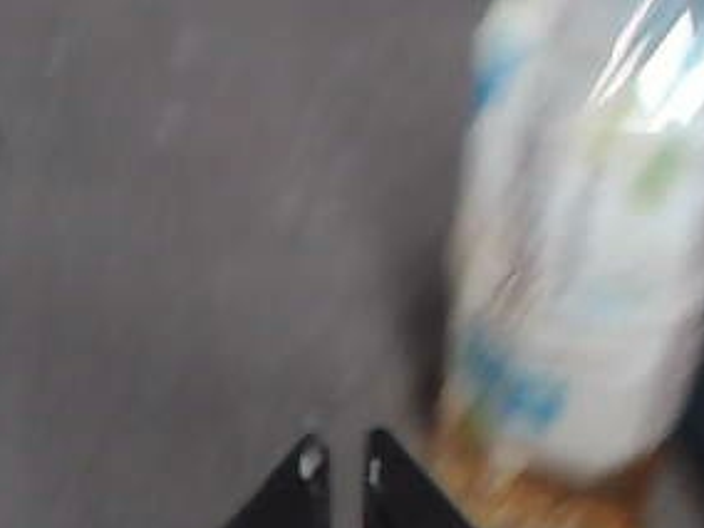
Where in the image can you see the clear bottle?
(603, 221)

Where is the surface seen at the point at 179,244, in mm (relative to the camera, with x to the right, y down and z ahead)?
(-69, -8, 448)

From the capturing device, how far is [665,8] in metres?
0.225

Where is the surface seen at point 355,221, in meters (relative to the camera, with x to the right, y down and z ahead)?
(0.002, -0.018, 0.465)

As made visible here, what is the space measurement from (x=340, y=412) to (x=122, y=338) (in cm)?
8.5

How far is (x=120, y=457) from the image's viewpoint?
0.366 meters

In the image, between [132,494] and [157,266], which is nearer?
[132,494]

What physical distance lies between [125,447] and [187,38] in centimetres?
27.0

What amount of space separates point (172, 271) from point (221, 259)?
0.020m

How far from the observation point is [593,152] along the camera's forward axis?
234 millimetres

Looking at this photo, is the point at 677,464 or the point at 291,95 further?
the point at 291,95

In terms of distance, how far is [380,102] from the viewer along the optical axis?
53.5 cm

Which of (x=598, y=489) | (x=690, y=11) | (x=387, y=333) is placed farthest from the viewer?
(x=387, y=333)

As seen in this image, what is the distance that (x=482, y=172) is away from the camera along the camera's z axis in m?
0.261

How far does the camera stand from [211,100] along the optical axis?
52.9 cm

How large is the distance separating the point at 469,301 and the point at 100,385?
159 mm

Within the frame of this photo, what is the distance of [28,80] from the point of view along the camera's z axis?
53.5 centimetres

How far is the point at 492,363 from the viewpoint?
288 mm
